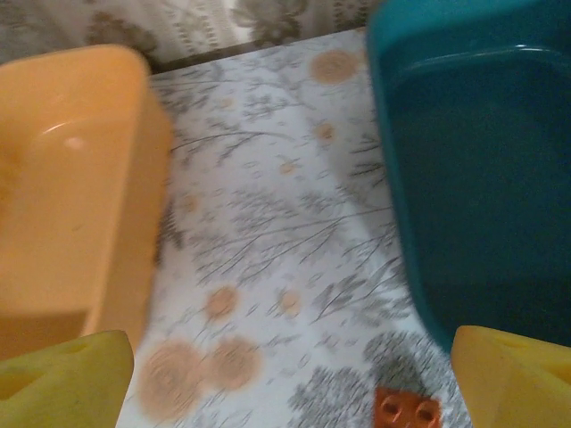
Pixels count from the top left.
the orange-brown lego seen at (405, 409) depth	18 cm
point (36, 121) distance from the orange-yellow tray seen at (62, 179)	5 cm
the orange-yellow tray seen at (62, 179) depth (from camera)	29 cm
est. distance point (324, 229) to the orange-brown lego seen at (405, 409)	11 cm
camera-nearest of point (426, 232) and point (36, 121)	Point (426, 232)
distance point (426, 232) to point (192, 205)	17 cm
point (223, 298) to point (550, 102) dist	26 cm
foreground pick, point (64, 68) vs point (223, 298)	Point (223, 298)
